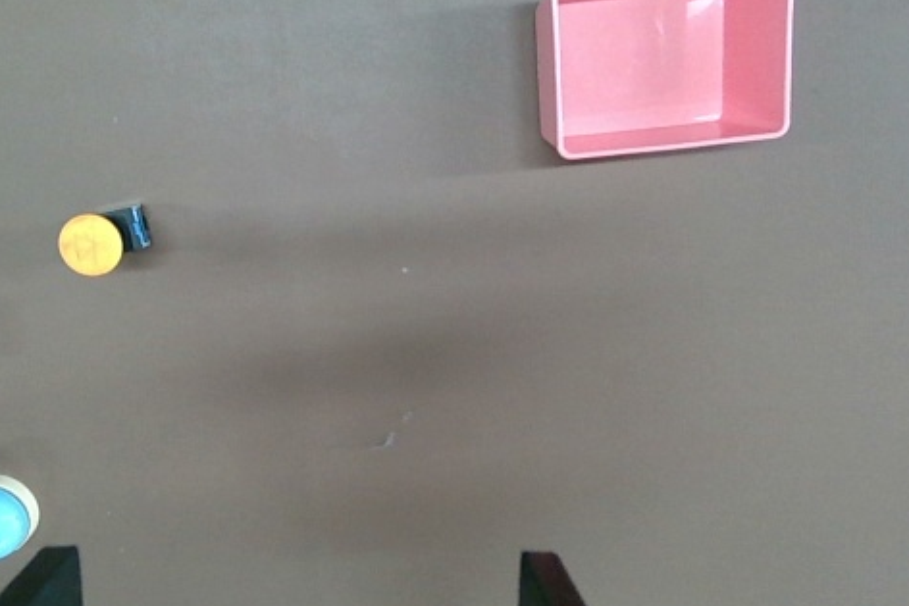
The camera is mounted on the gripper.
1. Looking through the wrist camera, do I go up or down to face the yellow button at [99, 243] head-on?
up
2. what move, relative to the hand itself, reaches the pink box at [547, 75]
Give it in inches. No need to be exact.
right: 5, up: 7, forward: 13
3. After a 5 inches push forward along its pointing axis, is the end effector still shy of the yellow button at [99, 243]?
yep
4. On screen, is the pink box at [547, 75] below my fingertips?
nope
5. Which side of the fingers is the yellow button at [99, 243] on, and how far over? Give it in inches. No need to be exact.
left: 6
